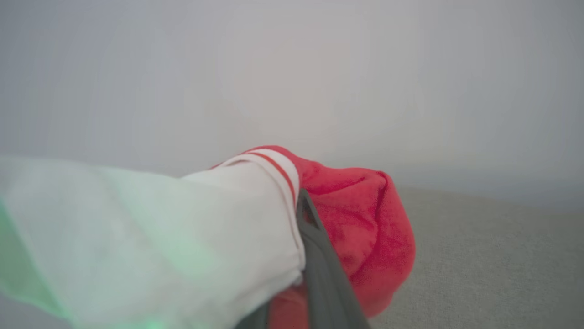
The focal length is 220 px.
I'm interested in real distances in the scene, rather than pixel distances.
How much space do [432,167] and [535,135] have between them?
7.73 inches

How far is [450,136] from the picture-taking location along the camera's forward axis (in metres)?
0.46

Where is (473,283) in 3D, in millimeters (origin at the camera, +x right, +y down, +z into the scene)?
(261, 178, 308)

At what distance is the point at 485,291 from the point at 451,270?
1.85 inches

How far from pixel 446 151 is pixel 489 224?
18.4 cm

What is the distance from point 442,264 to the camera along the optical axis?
13.02 inches

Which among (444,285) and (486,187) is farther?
(486,187)

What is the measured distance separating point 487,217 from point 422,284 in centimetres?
17.7

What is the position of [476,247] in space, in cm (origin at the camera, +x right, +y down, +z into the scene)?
(29.1, 14.0, 34.2)

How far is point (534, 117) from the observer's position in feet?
1.24

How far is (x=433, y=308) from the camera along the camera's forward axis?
295 millimetres

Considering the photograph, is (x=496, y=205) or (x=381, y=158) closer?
(x=496, y=205)

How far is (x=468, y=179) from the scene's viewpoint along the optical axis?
0.53 m

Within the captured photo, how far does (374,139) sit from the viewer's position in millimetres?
533

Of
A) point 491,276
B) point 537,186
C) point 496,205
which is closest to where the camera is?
point 491,276

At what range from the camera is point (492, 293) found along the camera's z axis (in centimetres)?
29.7

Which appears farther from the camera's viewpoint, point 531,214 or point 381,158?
point 381,158

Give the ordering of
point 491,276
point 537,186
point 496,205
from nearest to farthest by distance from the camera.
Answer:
1. point 491,276
2. point 496,205
3. point 537,186

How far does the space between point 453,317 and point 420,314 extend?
0.04 m

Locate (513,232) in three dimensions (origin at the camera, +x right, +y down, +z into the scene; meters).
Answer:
(0.364, 0.121, 0.350)

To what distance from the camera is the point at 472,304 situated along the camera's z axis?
292 mm

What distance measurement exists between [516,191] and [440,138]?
24.8 cm

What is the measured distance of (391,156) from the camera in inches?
22.24
